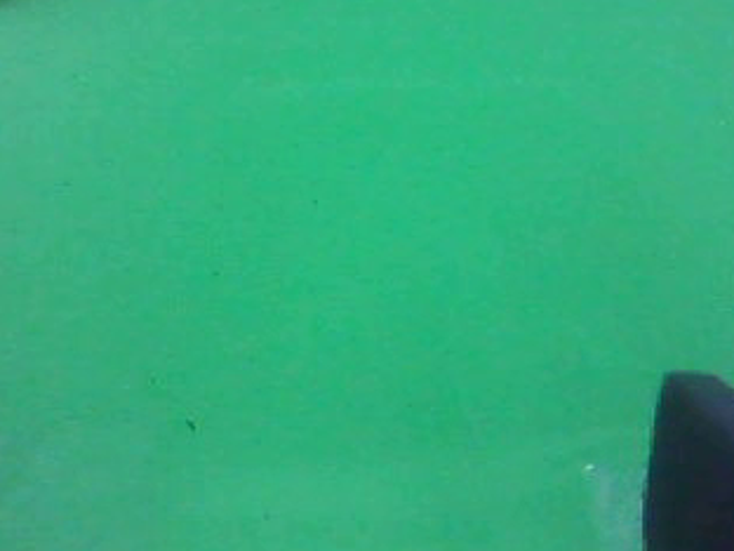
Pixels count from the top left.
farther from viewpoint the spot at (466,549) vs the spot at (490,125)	The spot at (490,125)
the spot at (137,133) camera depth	469 mm
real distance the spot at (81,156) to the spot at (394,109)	128 mm
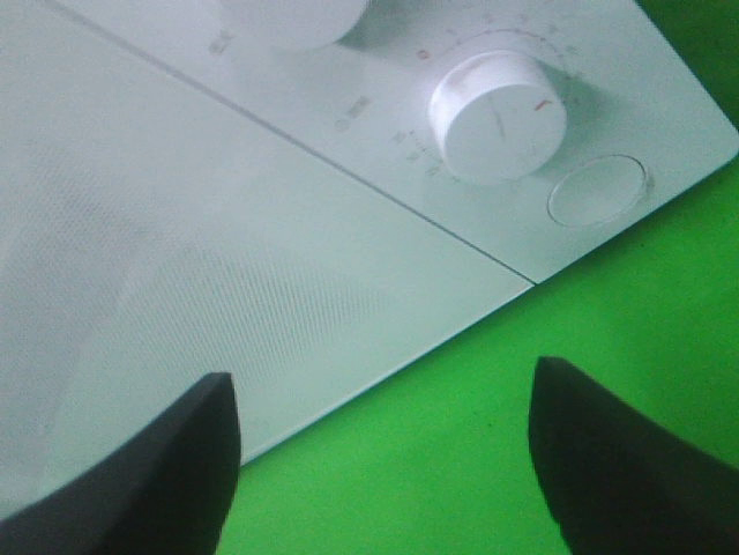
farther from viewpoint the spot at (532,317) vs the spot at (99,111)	The spot at (532,317)
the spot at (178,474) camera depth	99 mm
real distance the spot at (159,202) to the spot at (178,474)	107 mm
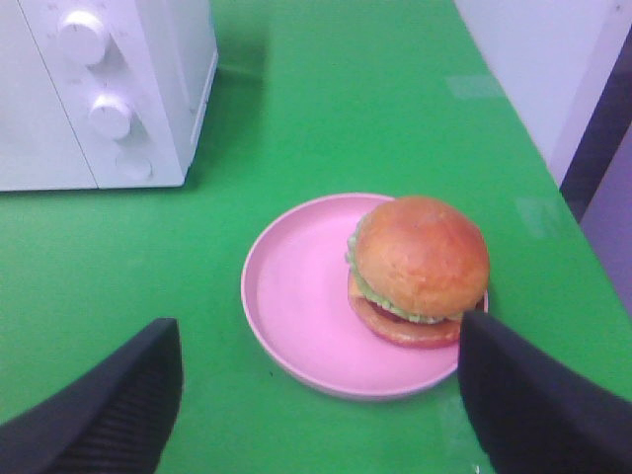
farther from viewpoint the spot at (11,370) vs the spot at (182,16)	The spot at (182,16)
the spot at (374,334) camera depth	402 mm
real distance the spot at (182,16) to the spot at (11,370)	365 mm
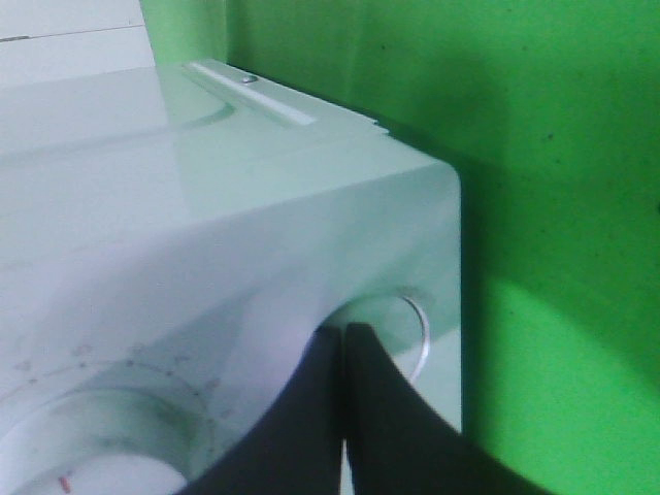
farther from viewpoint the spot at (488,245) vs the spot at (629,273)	The spot at (488,245)
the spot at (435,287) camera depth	124 mm
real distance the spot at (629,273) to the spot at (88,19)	740 mm
